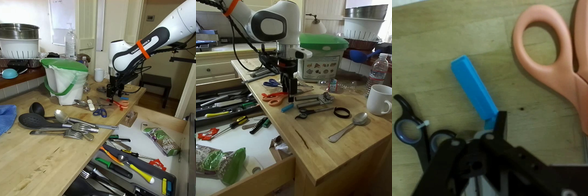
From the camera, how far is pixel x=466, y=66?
6 in
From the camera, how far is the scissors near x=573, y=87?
6 in
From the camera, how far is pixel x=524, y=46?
6 in
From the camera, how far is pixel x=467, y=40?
6 in
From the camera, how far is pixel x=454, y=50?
6 in
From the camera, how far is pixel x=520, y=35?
6 in
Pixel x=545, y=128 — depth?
7 in
